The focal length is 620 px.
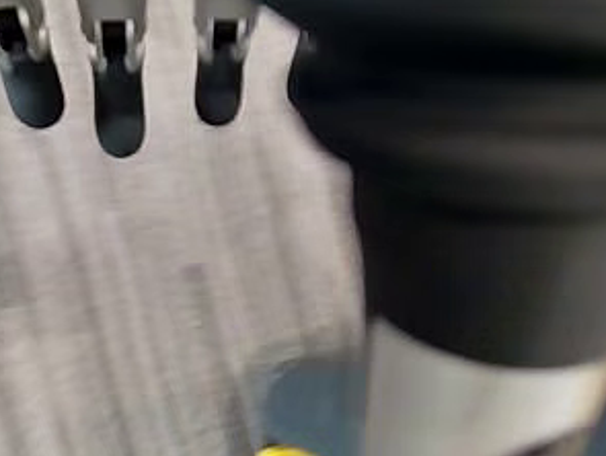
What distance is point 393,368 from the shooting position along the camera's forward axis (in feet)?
0.272

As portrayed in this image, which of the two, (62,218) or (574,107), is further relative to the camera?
(62,218)

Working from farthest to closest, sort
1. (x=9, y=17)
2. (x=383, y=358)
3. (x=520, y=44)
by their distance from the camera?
1. (x=9, y=17)
2. (x=383, y=358)
3. (x=520, y=44)

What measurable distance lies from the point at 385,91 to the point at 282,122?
641 millimetres

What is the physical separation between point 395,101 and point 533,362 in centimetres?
3.6

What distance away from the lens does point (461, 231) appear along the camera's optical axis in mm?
69

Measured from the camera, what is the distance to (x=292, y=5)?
64 mm

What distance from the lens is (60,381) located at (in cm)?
52.4

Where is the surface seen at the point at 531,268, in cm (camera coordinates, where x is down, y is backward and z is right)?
(0.4, -6.9, 2.3)

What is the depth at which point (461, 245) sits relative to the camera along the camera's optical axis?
70 mm

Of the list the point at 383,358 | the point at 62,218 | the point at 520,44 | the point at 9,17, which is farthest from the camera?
the point at 62,218

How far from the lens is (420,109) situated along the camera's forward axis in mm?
64

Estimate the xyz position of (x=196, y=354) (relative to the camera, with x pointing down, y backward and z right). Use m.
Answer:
(0.124, -0.599, -0.104)

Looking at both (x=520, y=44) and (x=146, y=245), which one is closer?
(x=520, y=44)

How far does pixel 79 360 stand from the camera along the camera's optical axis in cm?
53.4

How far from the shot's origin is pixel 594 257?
2.72 inches

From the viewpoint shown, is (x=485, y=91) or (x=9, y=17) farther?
(x=9, y=17)

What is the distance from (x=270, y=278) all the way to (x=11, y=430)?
296 millimetres

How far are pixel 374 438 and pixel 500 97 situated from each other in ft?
0.178

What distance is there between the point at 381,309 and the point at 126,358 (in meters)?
0.521

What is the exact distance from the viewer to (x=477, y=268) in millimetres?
71

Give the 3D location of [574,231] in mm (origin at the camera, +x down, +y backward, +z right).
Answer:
(0, -67, 26)

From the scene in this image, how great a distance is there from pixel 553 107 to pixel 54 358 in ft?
1.760
